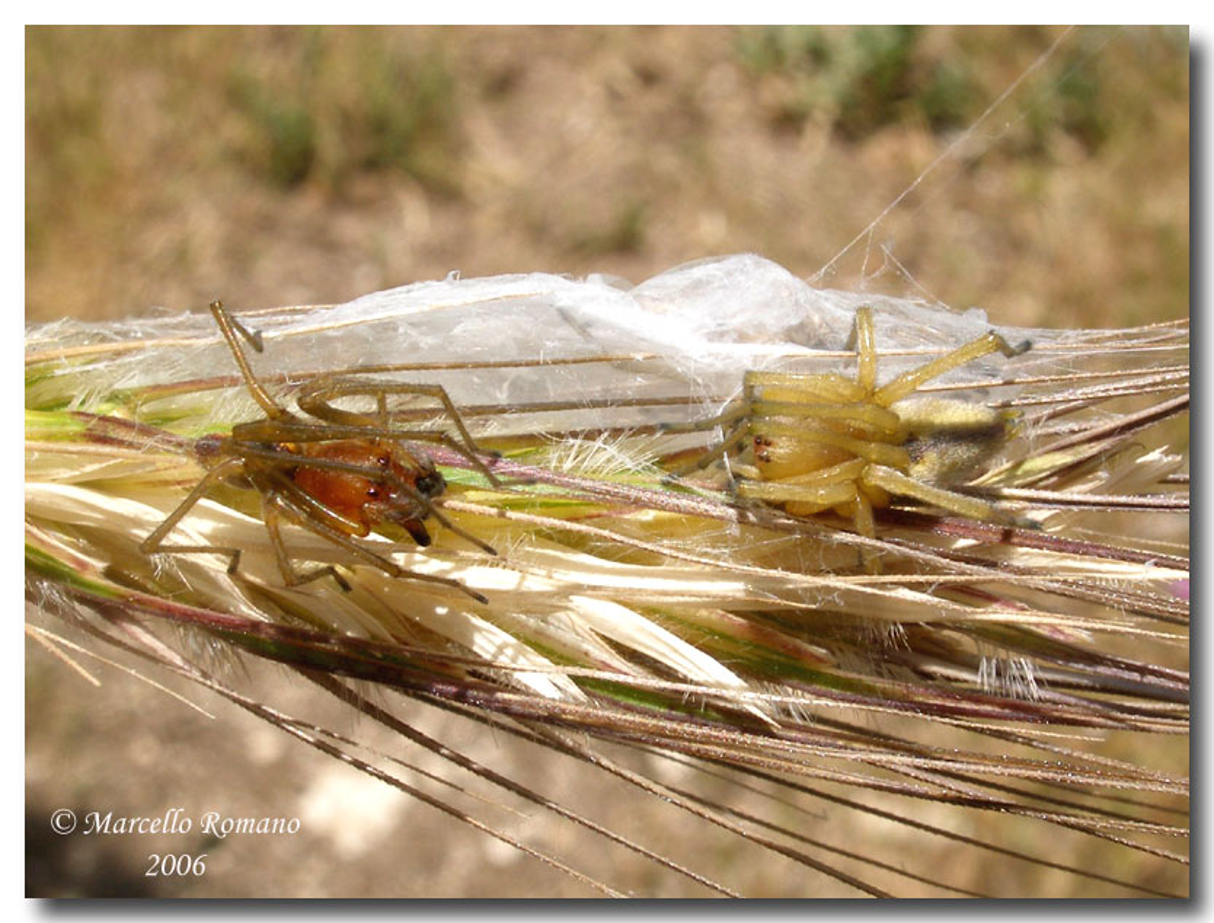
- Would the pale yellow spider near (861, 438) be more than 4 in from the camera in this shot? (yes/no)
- No
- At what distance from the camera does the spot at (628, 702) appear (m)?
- 0.050 m
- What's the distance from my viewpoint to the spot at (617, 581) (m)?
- 0.050 m
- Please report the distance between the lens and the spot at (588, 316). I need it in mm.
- 54 mm
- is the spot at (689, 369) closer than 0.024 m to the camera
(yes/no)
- No
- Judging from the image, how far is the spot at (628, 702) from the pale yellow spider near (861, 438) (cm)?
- 1.4 cm
